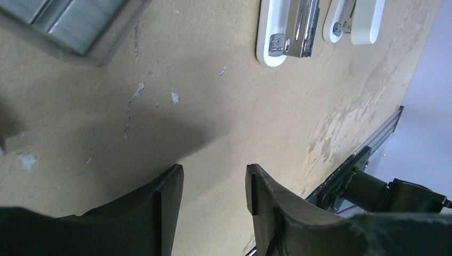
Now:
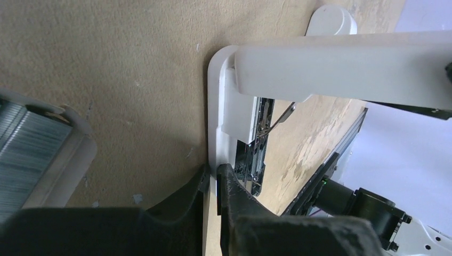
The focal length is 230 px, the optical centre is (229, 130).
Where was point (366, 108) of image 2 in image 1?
[402, 106]
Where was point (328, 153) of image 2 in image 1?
[358, 145]
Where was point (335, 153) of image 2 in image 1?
[366, 147]
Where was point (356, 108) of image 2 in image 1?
[391, 102]
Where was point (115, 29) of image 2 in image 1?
out of view
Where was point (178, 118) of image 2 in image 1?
[215, 28]
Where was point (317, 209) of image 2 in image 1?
[346, 202]
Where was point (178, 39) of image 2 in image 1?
out of view
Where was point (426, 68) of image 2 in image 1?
out of view
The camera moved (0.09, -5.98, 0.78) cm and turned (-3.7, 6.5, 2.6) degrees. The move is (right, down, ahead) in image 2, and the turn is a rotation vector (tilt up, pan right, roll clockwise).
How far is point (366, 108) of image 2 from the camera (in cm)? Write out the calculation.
Same point in image 1: (402, 106)
Lens distortion: small
With the camera's turn undone = (402, 106) rotated by (3.7, -6.5, -2.6) degrees = (364, 86)
Parallax in y = 86 − 108 = -22 px
Pixels from centre = 86 − 130 = -44 px
Depth = (focal length × move down − pixels from centre × move ahead) ÷ parallax = (230 × (-5.98) − (-44) × 0.78) ÷ (-22) = (-1375.4 − (-34.32)) ÷ (-22) = -1341.08 ÷ (-22) = 61.0 cm
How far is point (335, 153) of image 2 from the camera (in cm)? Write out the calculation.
Same point in image 1: (366, 147)
Lens distortion: small
With the camera's turn undone = (366, 147) rotated by (3.7, -6.5, -2.6) degrees = (333, 126)
Parallax in y = 126 − 153 = -27 px
Pixels from centre = 126 − 130 = -4 px
Depth = (focal length × move down − pixels from centre × move ahead) ÷ parallax = (230 × (-5.98) − (-4) × 0.78) ÷ (-27) = (-1375.4 − (-3.12)) ÷ (-27) = -1372.28 ÷ (-27) = 50.8 cm
